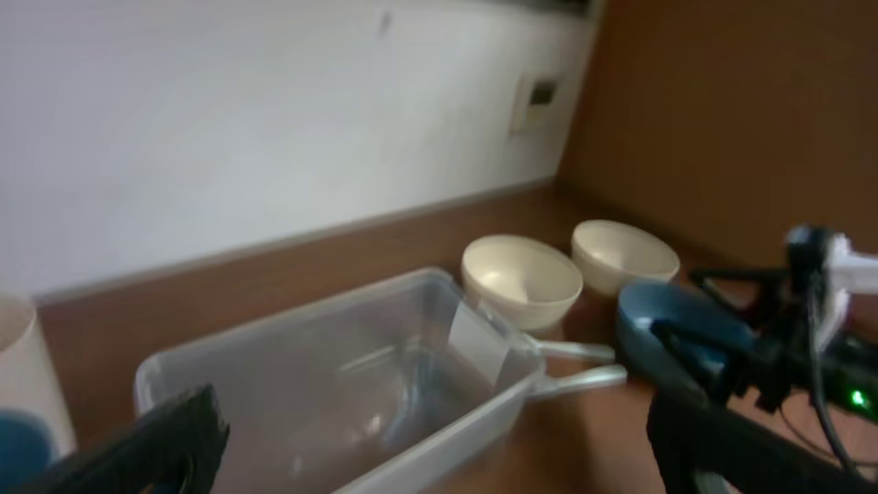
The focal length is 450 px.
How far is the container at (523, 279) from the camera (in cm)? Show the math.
True size ≈ 16.8 cm
Opposite edges: (466, 249), (570, 307)
Size in pixels = sqrt((570 - 466)^2 + (307 - 249)^2) = 119 px
Depth = focal length * true size / size in pixels = 450 * 16.8 / 119 = 63.5 cm
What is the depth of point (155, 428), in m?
0.073
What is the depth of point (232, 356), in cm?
39.5
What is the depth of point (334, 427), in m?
0.444
